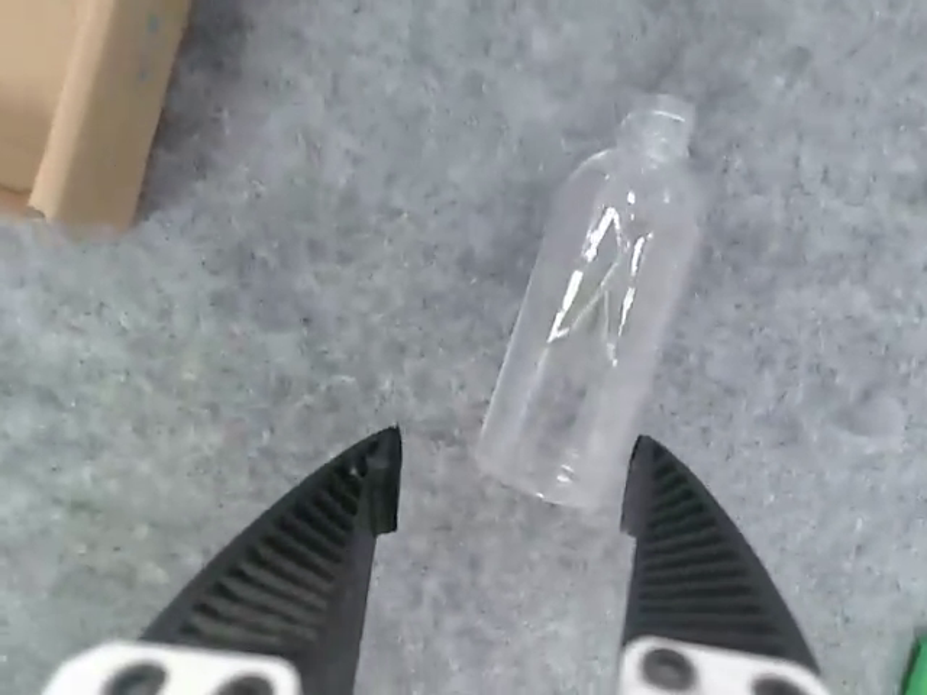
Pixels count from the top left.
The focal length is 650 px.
If this photo were flipped vertically, which side would the bottle at [619, 245] be on, right or left?
=> right
Should the operator aim the camera further left or right to push the cardboard box at [84, 64] out of the frame sooner?
=> right
